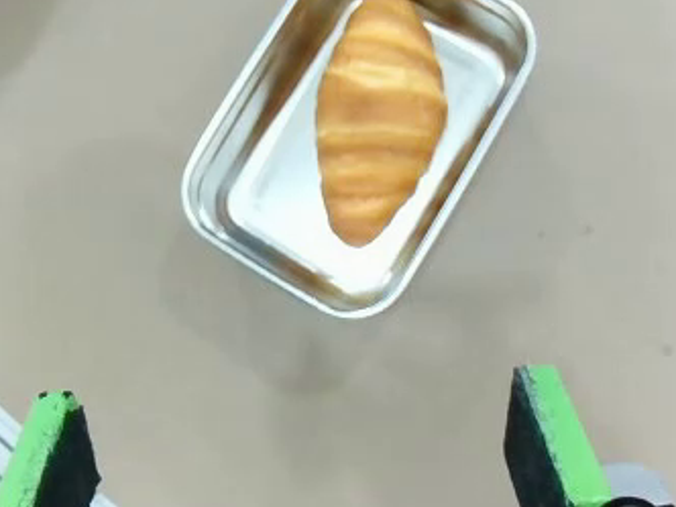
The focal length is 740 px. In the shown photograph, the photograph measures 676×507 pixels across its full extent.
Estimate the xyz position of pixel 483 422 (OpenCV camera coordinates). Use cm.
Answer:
(8.2, 9.5, 40.4)

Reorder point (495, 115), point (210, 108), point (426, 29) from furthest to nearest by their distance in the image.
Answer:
point (210, 108), point (426, 29), point (495, 115)

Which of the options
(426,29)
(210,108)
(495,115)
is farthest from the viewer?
(210,108)

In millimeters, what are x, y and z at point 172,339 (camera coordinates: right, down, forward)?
(-98, 51, 428)

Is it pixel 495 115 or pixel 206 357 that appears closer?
pixel 495 115

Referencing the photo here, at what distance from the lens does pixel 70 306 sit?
0.437 meters

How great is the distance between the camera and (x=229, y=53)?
1.426ft

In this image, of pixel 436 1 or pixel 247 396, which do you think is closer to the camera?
pixel 436 1

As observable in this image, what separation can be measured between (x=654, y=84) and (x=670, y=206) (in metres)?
0.073

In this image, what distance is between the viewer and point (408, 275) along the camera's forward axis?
38.0 cm

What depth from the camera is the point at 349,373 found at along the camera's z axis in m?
0.415

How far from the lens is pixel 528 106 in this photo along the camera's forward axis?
1.351 ft

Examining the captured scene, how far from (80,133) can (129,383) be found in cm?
16.0

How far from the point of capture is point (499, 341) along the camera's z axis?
40.6cm

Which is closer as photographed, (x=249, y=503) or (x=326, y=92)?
(x=326, y=92)

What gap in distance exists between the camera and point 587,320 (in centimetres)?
40.0

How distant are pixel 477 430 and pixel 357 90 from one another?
198mm

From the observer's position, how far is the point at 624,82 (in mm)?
405

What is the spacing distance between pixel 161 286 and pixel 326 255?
0.330ft

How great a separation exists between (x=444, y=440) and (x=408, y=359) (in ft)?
0.168

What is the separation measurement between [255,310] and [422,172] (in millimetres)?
124

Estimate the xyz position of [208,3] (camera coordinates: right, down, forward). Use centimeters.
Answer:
(-8.0, -15.7, 43.9)

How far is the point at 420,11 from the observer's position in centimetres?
41.2
